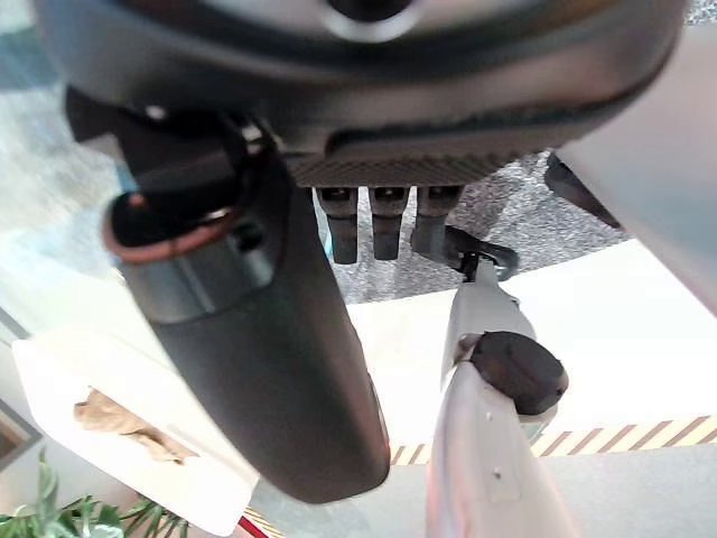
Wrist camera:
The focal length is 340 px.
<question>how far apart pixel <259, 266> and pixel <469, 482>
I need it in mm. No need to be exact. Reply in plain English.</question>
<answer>About 255 millimeters apart.</answer>
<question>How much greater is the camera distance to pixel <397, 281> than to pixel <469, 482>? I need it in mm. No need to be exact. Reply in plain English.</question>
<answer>Close to 510 millimeters.</answer>
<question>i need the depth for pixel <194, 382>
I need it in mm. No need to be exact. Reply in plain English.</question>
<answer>Depth: 69 millimeters.</answer>
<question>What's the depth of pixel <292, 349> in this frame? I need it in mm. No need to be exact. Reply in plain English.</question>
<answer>It's about 69 millimeters away.</answer>
